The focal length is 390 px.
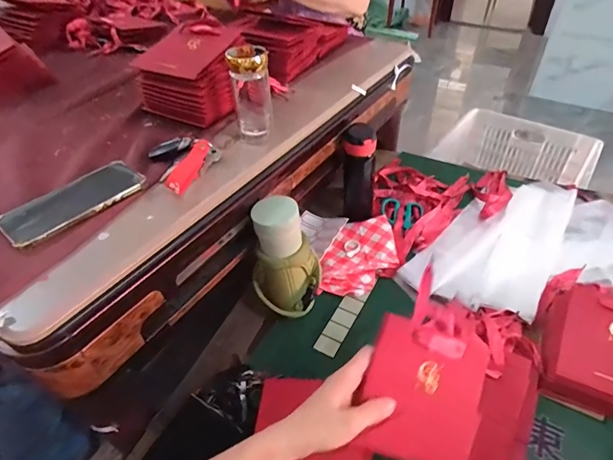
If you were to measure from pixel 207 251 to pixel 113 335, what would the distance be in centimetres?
14.9

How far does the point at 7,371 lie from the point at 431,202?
895 mm

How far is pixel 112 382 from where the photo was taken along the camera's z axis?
0.910 meters

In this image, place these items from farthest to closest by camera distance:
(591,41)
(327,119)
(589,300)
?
(591,41), (327,119), (589,300)

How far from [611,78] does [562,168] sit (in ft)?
3.783

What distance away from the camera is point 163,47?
65.8 cm

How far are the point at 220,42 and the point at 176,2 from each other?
584mm

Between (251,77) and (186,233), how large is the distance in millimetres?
236

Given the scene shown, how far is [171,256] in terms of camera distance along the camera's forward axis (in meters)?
0.492

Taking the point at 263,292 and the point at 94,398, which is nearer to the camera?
the point at 263,292

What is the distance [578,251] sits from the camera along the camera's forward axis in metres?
0.746

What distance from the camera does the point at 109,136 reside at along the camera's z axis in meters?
0.647

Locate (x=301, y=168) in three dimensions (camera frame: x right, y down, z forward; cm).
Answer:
(-0.8, -10.4, 66.9)

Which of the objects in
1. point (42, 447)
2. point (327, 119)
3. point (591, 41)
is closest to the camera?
point (327, 119)

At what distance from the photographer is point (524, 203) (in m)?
0.836

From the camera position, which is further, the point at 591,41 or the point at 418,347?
the point at 591,41

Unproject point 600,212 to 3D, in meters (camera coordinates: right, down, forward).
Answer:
(0.637, -0.038, 0.816)

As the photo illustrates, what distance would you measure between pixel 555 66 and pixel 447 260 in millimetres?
1995

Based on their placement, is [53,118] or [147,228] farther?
[53,118]

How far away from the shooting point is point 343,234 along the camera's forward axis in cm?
79.4

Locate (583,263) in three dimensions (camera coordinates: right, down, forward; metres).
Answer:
(0.529, 0.063, 0.722)

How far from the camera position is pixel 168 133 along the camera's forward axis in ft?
2.100

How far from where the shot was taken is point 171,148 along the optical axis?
0.587 meters
